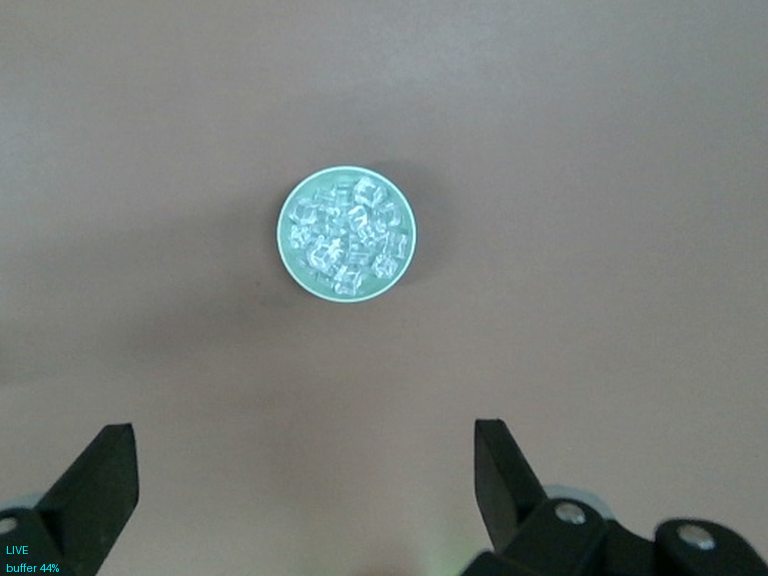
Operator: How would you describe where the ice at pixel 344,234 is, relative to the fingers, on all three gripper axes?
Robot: right 1 inch, then up 0 inches, then forward 16 inches
